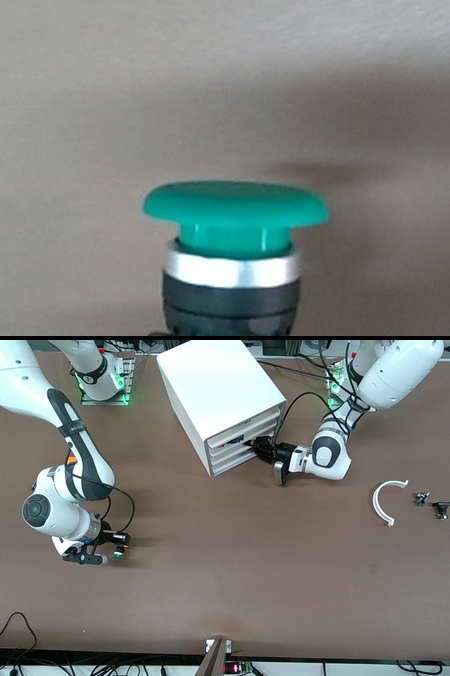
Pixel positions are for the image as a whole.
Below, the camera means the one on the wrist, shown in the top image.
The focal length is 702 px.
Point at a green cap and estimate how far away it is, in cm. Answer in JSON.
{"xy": [231, 210], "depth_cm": 14.3}
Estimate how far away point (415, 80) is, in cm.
21.4
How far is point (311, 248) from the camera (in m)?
0.229
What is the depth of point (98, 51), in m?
0.230
